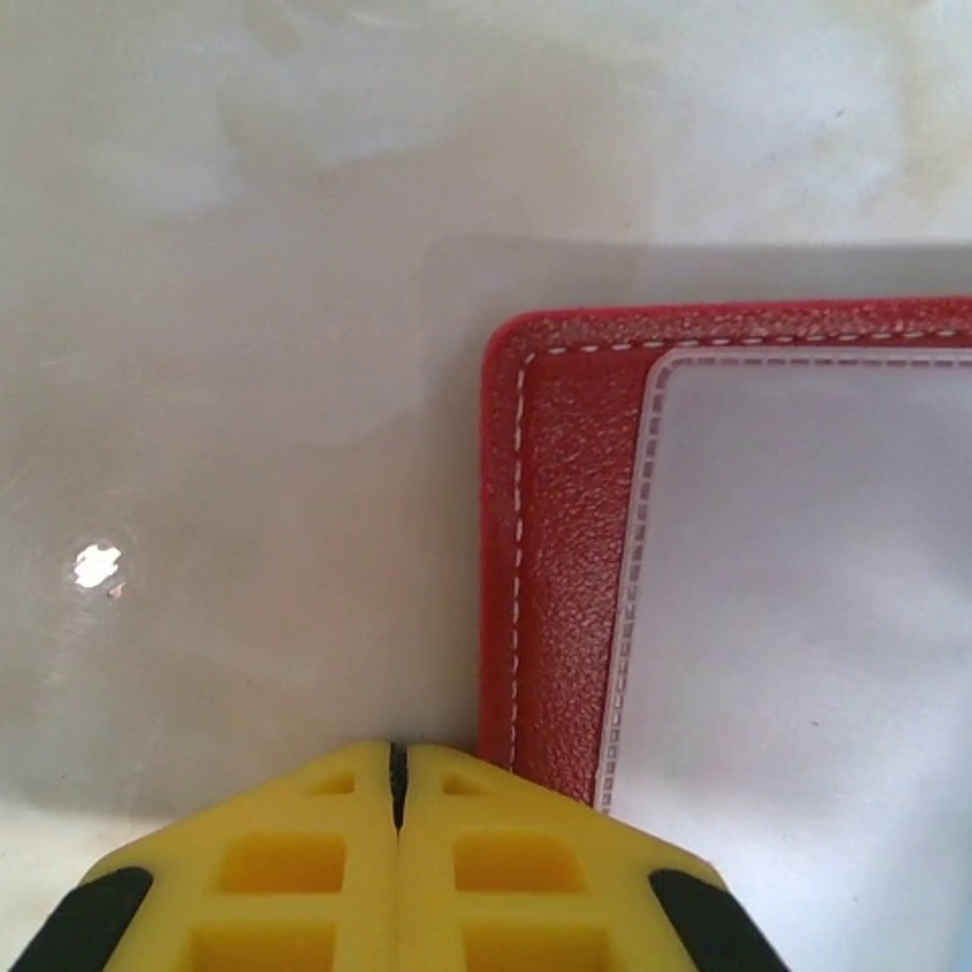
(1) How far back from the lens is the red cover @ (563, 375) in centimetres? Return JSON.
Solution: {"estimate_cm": 7.6}
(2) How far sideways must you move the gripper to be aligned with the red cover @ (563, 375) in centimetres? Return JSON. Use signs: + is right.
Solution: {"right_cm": 1.5}
